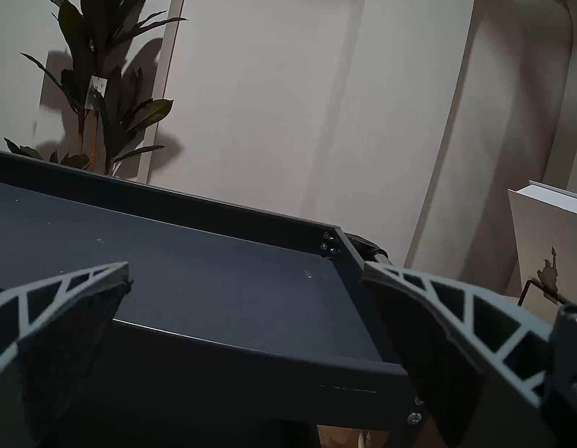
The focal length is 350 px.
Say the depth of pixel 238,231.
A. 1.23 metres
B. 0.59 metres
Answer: B
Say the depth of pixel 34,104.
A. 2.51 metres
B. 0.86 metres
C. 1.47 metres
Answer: C
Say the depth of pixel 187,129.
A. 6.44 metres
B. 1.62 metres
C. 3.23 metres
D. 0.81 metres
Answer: B
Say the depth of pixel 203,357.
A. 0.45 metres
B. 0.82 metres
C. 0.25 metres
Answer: C
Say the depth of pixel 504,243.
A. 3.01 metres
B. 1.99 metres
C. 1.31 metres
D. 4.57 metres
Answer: B
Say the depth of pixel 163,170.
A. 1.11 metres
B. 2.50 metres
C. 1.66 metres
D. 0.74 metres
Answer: C
